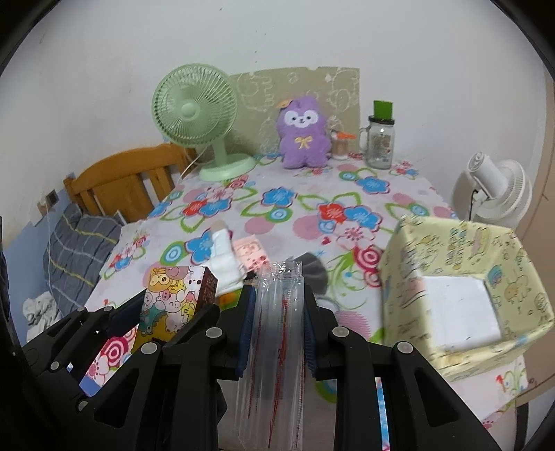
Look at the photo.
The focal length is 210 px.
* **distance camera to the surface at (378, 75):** 44.3 cm
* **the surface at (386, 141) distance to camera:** 45.6 cm
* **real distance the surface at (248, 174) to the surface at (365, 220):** 33.5 cm
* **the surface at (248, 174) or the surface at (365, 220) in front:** The surface at (365, 220)
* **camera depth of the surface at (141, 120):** 59.8 cm
